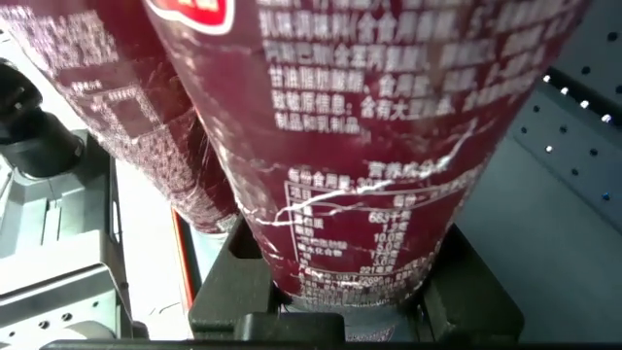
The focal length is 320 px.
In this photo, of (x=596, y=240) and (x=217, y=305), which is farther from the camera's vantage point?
(x=596, y=240)

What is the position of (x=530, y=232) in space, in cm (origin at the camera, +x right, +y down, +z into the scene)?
(16.4, 4.4, 23.4)

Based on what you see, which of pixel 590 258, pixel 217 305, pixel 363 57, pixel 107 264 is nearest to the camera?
pixel 363 57

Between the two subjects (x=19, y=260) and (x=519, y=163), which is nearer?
(x=519, y=163)

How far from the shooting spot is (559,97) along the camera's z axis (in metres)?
0.235

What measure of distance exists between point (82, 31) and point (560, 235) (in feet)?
0.972

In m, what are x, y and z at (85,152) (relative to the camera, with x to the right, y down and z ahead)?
(-0.355, -0.035, 0.498)

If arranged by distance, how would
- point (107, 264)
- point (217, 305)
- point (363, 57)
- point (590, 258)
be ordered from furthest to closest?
point (107, 264) > point (590, 258) > point (217, 305) > point (363, 57)

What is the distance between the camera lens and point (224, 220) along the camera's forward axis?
0.194m

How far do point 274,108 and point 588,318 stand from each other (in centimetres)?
26.2

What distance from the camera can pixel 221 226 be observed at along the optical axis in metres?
0.197

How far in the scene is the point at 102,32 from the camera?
94 millimetres

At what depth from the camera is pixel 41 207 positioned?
1.457 feet

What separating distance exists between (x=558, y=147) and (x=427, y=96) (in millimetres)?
273

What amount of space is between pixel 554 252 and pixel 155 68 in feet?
0.889

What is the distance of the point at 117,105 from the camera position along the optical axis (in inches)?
4.44

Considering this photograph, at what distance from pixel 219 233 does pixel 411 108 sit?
0.622 feet

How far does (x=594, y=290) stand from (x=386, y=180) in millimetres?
249

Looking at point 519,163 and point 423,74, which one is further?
point 519,163

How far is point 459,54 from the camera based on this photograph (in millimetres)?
34

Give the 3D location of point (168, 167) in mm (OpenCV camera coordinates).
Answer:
(-64, -3, 143)

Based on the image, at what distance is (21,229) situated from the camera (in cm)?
42.6

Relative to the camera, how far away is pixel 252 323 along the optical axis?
0.221 feet
